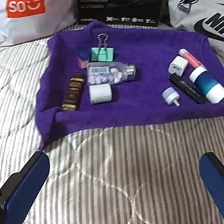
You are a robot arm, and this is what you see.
**Question:** Does the white cylinder at pixel (x=100, y=93) stretch wider than 70 mm? True or false?
**Answer:** false

**Question:** Need the closer of the teal binder clip at pixel (x=101, y=53) and the dark gold-patterned tube at pixel (x=73, y=90) to the camera.
**Answer:** the dark gold-patterned tube

**Question:** Camera-to-purple towel at pixel (x=146, y=109) range?
**Answer:** 257 mm

